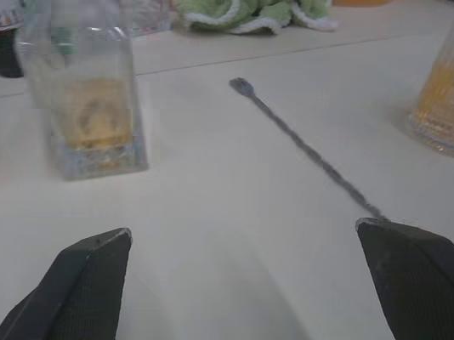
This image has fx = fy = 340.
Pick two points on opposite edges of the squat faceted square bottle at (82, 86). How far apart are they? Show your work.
True size: about 5.5 cm
Opposite edges: (31, 93), (135, 79)
Size in the image = sqrt((135 - 31)^2 + (93 - 79)^2) = 105 px
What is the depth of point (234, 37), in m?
0.388
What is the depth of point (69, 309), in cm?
6.2
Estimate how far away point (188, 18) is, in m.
0.373
